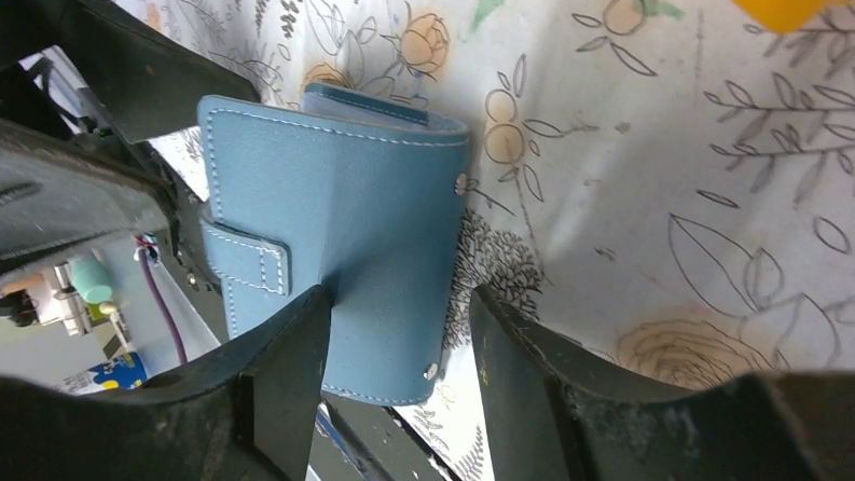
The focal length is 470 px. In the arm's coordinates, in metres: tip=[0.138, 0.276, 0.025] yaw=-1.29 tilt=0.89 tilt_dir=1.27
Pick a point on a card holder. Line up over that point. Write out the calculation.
Card holder: pixel (332, 211)
Where the gripper would land: (399, 293)
Gap right in the image ≈ -0.011 m
Gap up in the image ≈ 0.029 m
Image right, in the arm's axes = (cos(yaw), sin(yaw)) = (cos(-1.29), sin(-1.29)) = (0.277, -0.961)
Image up, in the arm's axes = (-sin(yaw), cos(yaw)) = (0.961, 0.277)
Move = gap right × image right + gap up × image up = -0.011 × (0.277, -0.961) + 0.029 × (0.961, 0.277) = (0.025, 0.019) m
Target = tip + move = (0.138, 0.276) + (0.025, 0.019) = (0.163, 0.295) m
Length of the move = √(0.025² + 0.019²) = 0.031 m
Lined up already (within 0.02 m)? 0.031 ≥ 0.02, so no
